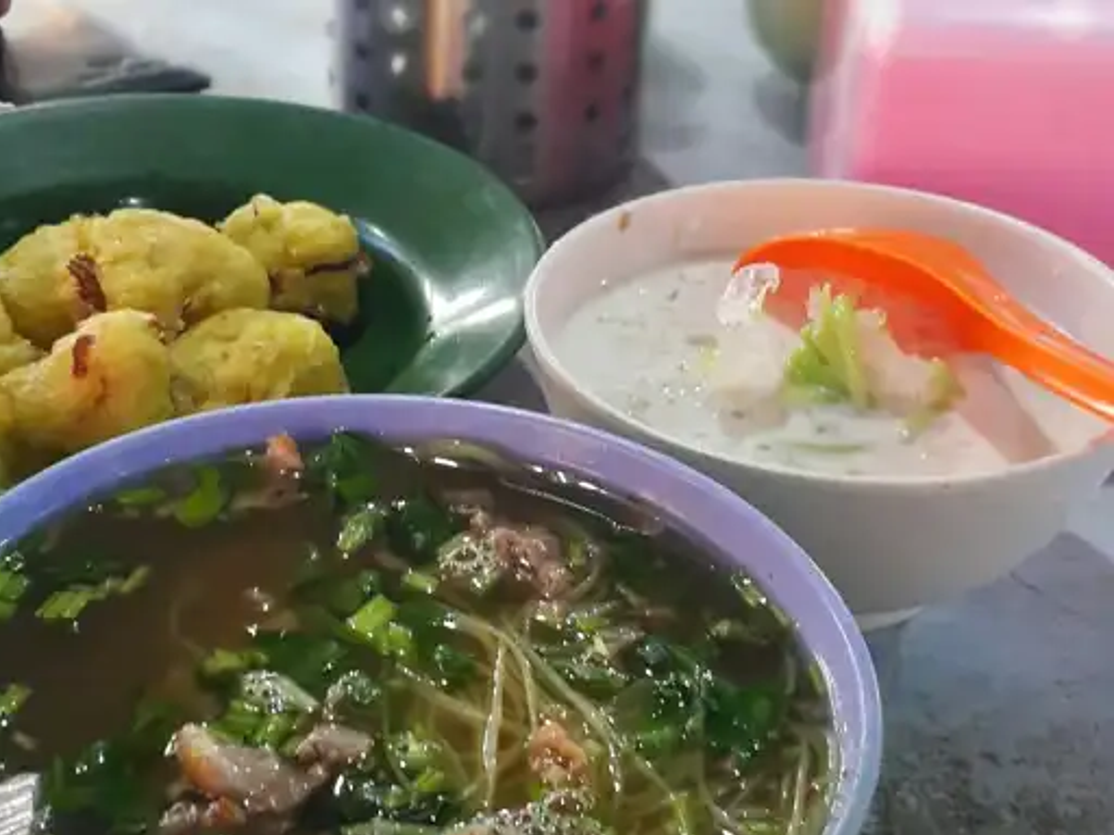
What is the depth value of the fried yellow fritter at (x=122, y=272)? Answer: 56.3 centimetres
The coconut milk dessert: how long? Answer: 11.1 centimetres
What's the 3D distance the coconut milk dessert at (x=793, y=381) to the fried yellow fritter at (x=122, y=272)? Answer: 15.5 centimetres
